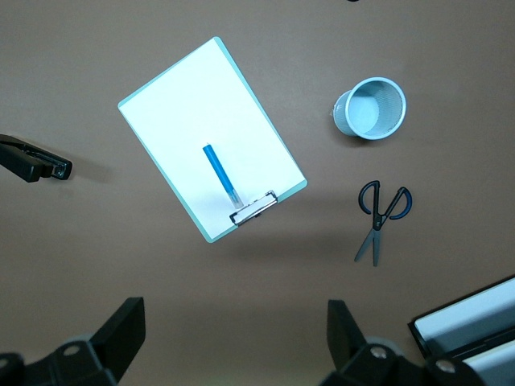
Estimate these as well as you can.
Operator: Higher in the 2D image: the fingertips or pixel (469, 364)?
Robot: The fingertips
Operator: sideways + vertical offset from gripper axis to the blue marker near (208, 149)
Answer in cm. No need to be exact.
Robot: Left 8 cm; up 9 cm
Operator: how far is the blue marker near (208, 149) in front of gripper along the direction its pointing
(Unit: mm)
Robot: Roughly 408 mm
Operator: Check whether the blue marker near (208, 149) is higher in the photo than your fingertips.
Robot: Yes
